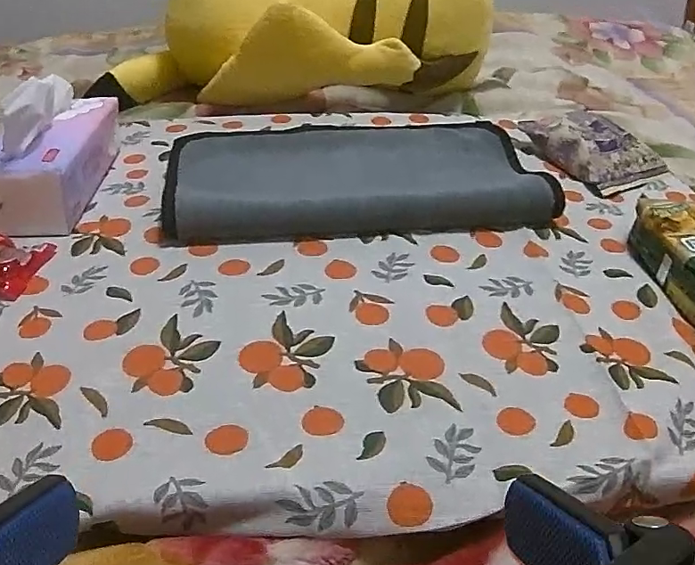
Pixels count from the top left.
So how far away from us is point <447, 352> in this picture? 37 centimetres.
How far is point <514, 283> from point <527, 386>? 10 centimetres.
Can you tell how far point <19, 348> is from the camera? 35 centimetres.
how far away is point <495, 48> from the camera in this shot 95 centimetres.
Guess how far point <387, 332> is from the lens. 38 centimetres.
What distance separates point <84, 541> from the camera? 27 centimetres.
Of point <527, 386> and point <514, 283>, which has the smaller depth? Point <527, 386>.
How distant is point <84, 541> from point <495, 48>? 90 centimetres.
